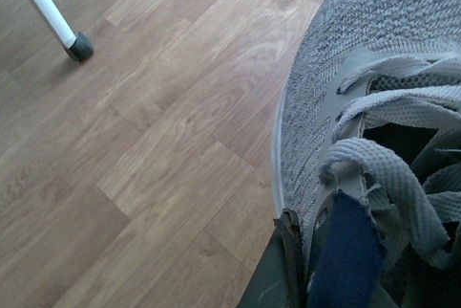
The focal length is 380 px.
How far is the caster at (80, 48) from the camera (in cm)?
83.9
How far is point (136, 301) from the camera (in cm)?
58.4
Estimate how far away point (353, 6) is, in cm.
15.3
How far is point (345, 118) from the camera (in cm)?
9.8
